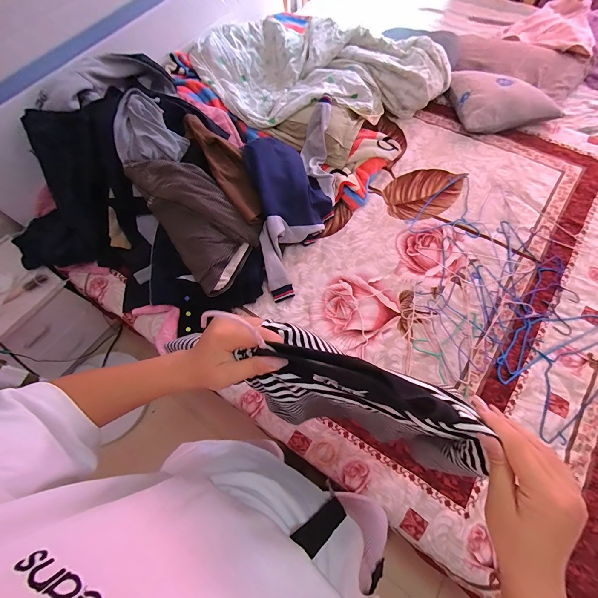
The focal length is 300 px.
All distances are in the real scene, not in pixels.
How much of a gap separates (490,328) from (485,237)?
375 millimetres

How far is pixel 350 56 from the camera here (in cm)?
135.0

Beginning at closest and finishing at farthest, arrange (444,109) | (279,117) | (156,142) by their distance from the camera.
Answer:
(156,142) < (279,117) < (444,109)

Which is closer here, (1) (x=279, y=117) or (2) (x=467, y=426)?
(2) (x=467, y=426)

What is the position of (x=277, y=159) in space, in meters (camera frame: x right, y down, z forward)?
(-0.079, -0.506, 1.099)

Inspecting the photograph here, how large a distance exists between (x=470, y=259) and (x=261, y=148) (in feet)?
2.835

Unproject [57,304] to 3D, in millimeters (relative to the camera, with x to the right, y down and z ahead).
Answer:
(-993, 24, 1251)

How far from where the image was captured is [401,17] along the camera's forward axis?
6.040 feet

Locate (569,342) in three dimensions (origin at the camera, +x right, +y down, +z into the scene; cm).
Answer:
(88.2, 14.2, 99.1)

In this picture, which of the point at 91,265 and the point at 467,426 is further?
the point at 91,265

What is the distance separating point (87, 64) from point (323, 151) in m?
0.915

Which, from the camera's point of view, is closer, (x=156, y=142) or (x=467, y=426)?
(x=467, y=426)

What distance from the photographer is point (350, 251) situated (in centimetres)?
115.2

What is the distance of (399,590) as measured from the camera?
3.539 ft

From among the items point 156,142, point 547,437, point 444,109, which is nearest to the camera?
point 547,437

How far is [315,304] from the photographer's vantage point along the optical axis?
1074 millimetres

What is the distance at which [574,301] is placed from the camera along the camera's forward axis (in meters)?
1.046

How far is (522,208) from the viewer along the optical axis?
1.207 meters

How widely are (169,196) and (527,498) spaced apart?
1.138 m

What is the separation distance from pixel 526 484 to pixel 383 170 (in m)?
1.273

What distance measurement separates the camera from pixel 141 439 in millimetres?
1474

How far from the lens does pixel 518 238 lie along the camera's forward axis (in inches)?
45.22

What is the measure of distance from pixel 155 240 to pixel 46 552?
102.3 centimetres
